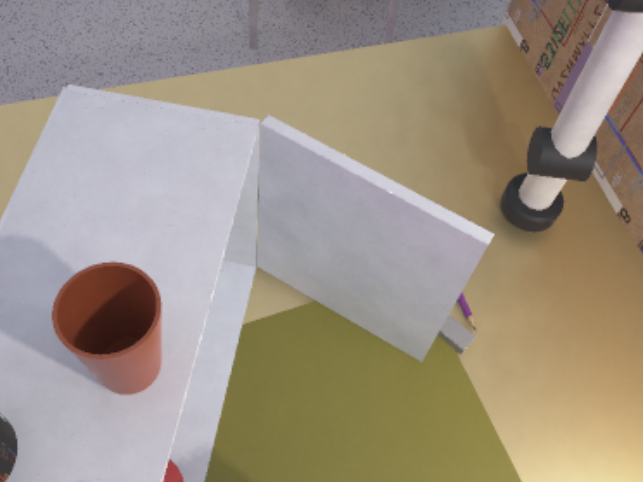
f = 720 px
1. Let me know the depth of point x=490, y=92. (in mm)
1150 mm
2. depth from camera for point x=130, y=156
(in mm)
665 mm
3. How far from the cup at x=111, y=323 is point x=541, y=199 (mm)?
638 mm
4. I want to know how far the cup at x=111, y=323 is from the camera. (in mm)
550 mm
